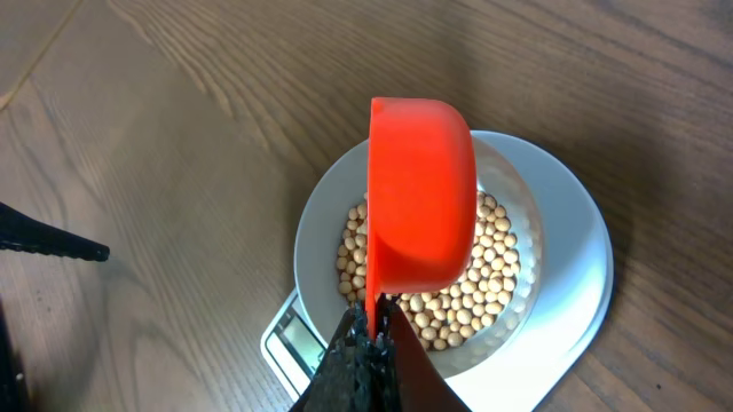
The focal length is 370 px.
When the scoop and the bowl are compared by distance to the camera, the closer is the scoop.
Measured in 3D, the distance from the bowl at column 337, row 195 to the scoop at column 420, row 175 is 12.0cm.
For the scoop, the width is 2.6cm.
The longest visible dimension of the scoop is 5.3cm.
From the viewpoint of this photo, the scale is 18.1cm away.
